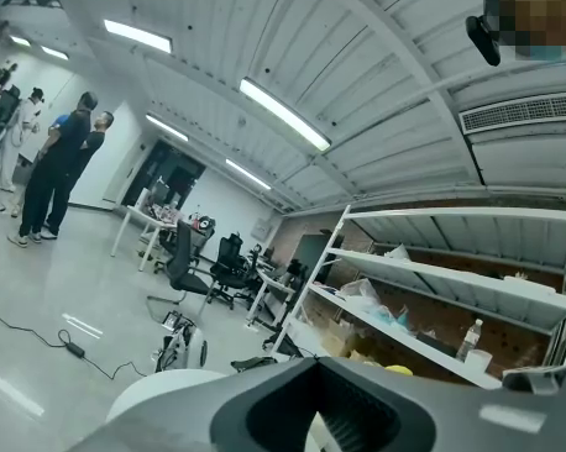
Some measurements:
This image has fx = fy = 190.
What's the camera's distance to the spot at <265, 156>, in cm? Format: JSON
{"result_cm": 392.3}
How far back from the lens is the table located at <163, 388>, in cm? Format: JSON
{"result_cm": 30.6}
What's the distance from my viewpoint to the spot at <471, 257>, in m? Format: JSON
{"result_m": 1.032}
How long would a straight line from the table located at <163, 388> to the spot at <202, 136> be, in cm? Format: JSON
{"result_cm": 479.2}
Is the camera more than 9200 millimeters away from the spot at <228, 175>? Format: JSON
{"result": false}
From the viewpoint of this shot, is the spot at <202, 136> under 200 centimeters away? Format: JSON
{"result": false}
